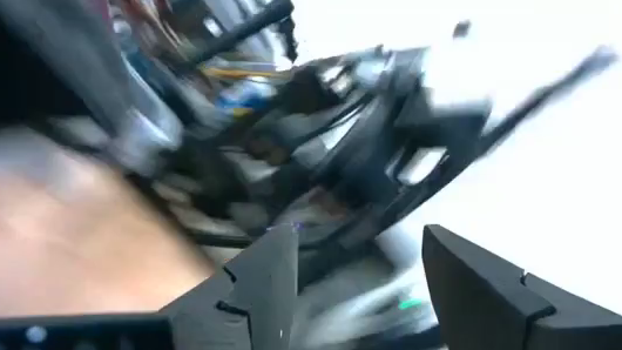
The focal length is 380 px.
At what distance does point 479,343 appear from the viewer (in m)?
0.075

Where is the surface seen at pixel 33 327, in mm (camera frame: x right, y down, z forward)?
(-25, 14, 36)

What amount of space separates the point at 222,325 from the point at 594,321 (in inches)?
2.18

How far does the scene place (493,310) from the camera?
69 millimetres

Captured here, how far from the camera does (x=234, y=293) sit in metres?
0.065

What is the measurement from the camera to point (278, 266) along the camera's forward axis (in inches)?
3.12

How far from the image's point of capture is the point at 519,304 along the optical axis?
0.062 m

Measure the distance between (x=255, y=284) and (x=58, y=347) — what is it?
3.6cm

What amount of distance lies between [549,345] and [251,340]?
46mm

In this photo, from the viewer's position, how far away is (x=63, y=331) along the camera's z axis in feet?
0.118

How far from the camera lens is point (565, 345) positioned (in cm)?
5.2

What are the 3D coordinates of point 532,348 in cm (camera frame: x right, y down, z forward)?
(3.6, 2.8, 5.9)

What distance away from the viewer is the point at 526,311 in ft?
0.198

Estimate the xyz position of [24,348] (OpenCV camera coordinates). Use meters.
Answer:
(-0.027, 0.016, 0.037)

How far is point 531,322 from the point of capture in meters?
0.059

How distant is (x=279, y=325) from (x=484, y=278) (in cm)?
4.5
